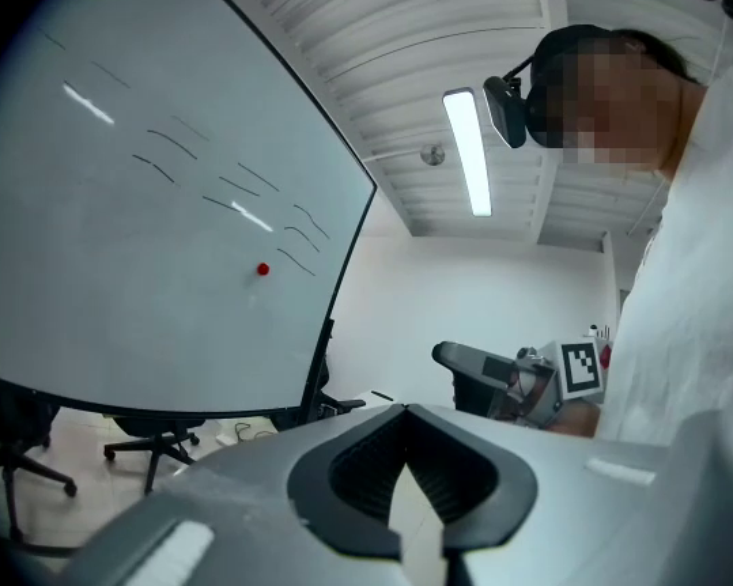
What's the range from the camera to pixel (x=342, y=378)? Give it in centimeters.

240.4 cm

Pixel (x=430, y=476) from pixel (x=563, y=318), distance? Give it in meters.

2.526 m

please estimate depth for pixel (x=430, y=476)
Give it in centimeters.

7.3 cm

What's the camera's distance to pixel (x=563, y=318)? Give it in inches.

61.8 in

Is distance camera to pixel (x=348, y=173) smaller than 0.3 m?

no

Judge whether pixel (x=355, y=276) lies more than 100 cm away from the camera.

yes

